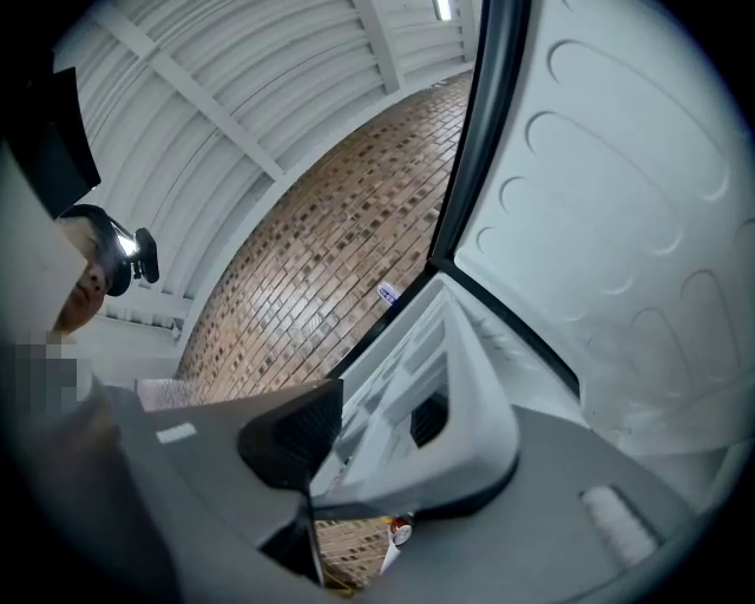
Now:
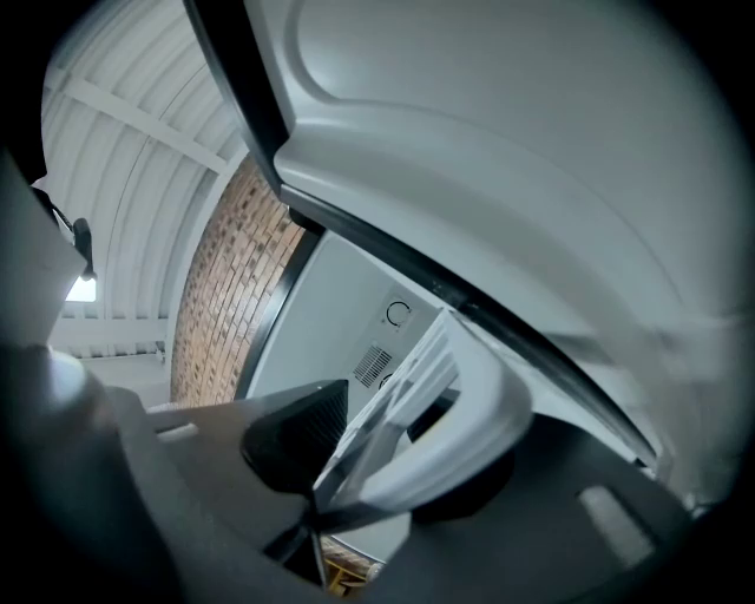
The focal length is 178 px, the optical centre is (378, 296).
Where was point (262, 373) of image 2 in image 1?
[374, 346]
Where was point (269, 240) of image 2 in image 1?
[327, 253]
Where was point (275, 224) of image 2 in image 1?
[334, 241]
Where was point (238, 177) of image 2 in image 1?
[297, 190]
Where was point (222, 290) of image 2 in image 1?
[269, 286]
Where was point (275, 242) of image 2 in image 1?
[332, 256]
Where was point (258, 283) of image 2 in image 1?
[311, 287]
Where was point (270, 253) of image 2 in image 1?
[327, 264]
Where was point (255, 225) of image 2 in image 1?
[313, 238]
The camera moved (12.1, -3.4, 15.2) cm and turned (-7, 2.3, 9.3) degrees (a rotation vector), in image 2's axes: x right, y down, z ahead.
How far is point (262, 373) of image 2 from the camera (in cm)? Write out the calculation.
In image 1: (374, 346)
Lens distortion: too large to triangulate
Depth ≈ 17.0 cm
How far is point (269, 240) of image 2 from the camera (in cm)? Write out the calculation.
In image 1: (327, 253)
Lens distortion: too large to triangulate
Depth ≈ 64.1 cm
